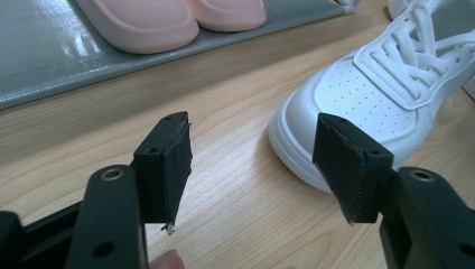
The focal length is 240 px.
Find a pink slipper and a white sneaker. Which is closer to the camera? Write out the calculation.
Pink slipper: pixel (146, 26), depth ≈ 20.1 cm
White sneaker: pixel (384, 87), depth ≈ 17.4 cm
Depths: 17.4 < 20.1
Answer: white sneaker
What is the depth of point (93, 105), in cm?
18.6
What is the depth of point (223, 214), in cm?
16.5
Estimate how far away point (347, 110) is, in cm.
16.5
